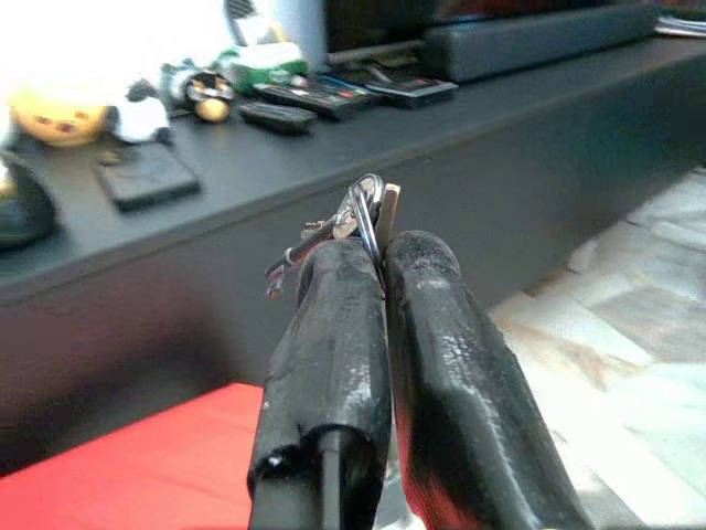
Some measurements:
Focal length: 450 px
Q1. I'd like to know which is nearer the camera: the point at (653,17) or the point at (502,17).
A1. the point at (502,17)

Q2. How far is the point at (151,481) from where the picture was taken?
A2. 287 millimeters

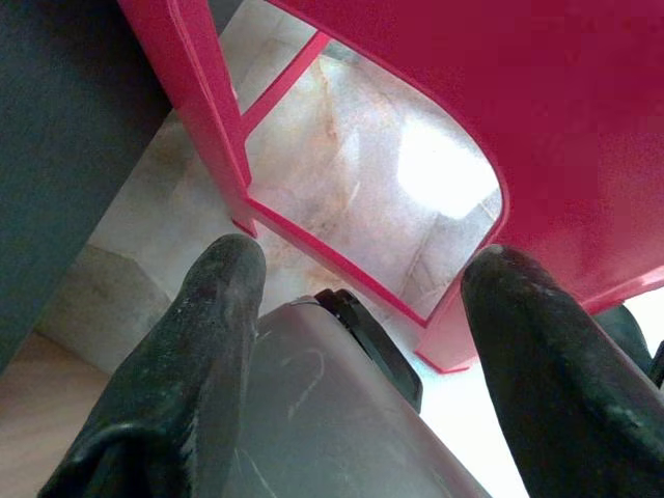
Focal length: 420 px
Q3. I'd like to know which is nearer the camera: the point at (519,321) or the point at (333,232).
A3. the point at (519,321)

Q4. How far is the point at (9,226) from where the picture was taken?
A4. 248 millimeters

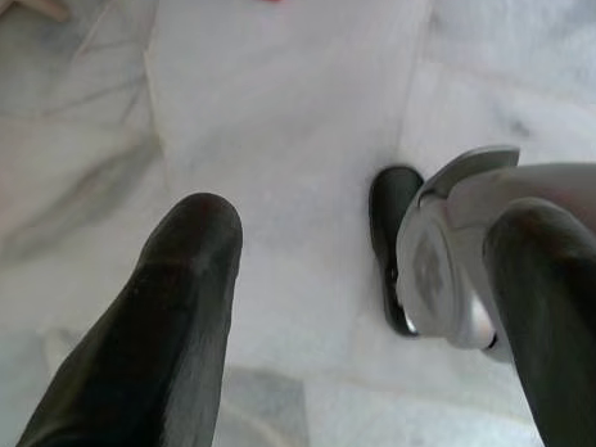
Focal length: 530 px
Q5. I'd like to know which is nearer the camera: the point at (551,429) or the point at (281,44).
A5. the point at (551,429)

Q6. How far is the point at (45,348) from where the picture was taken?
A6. 645 millimeters

